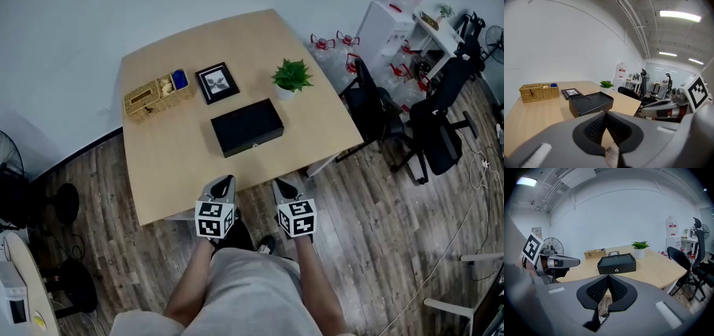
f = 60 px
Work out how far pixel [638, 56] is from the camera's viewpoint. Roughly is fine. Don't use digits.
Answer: three hundred twenty-five centimetres
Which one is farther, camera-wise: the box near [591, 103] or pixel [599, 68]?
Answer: pixel [599, 68]
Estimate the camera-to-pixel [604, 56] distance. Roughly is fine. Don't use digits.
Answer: one hundred thirty-three centimetres
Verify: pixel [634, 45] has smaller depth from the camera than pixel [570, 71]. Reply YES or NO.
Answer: NO
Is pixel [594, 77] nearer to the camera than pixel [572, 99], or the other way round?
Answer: pixel [572, 99]
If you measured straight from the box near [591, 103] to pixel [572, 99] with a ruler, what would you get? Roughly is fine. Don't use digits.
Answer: eleven centimetres
